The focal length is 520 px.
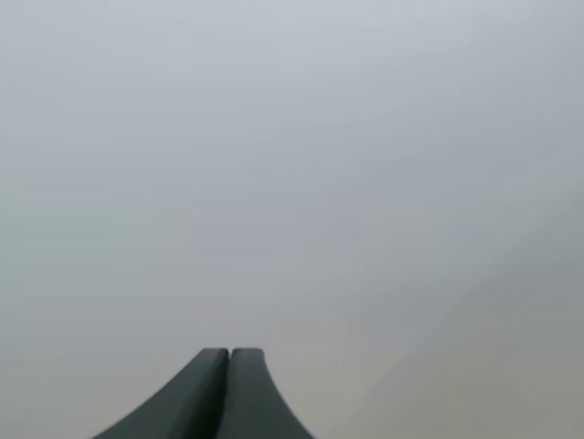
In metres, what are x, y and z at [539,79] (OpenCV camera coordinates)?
(0.232, -0.131, 0.489)

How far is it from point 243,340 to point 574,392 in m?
0.35

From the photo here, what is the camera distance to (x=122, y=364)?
52.4 cm

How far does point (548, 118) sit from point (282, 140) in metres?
0.26

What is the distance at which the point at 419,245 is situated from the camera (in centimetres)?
51.1

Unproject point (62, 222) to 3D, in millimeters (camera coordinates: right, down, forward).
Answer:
(-223, 3, 497)

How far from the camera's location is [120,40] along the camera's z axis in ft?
1.53

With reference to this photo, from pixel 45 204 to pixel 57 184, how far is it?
0.02 m

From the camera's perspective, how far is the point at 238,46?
474 mm

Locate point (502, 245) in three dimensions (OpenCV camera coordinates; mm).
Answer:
(208, 26, 512)

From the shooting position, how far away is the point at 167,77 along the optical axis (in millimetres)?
475

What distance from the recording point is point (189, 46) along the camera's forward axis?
472mm

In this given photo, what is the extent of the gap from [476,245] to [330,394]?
212 mm

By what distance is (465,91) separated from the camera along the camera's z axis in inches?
19.26

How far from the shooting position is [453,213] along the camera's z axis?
507mm

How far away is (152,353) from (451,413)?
12.50 inches

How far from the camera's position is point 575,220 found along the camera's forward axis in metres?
0.51

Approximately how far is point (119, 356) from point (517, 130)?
1.488 feet
